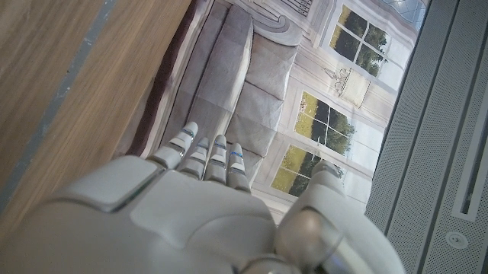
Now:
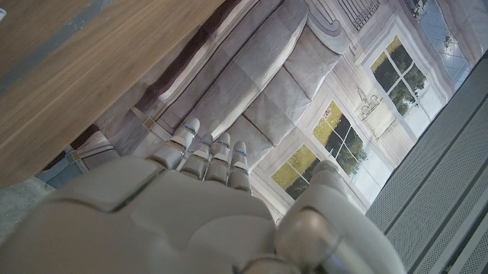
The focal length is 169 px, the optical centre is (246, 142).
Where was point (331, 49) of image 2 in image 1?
[286, 45]
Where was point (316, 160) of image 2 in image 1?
[307, 154]
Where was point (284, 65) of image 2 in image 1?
[246, 80]
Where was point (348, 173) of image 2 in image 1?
[342, 153]
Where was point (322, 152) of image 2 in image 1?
[310, 145]
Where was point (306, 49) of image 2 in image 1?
[263, 55]
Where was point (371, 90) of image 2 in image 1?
[338, 65]
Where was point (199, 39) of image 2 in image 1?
[157, 90]
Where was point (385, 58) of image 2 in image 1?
[340, 31]
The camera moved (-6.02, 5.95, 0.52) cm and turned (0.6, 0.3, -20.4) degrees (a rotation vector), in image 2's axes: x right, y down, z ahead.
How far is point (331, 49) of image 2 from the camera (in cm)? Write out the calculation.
In image 1: (286, 45)
Lens distortion: small, but non-square pixels can throw off triangulation
Depth by eye: about 60.2 cm
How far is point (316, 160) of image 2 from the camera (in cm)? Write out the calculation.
In image 1: (307, 154)
Lens distortion: small
With the camera's turn undone = (307, 154) rotated by (-0.6, -0.3, 20.4) degrees = (298, 176)
Shift in x = 298 - 316 = -18 px
Pixels from centre = 298 - 246 = 52 px
Depth = (focal length * move right - pixels from centre * move ahead) / shift = (169 * (-6.02) - 52 * 0.52) / (-18) = (-1017.38 - 27.04) / (-18) = -1044.42 / (-18) = 58.0 cm
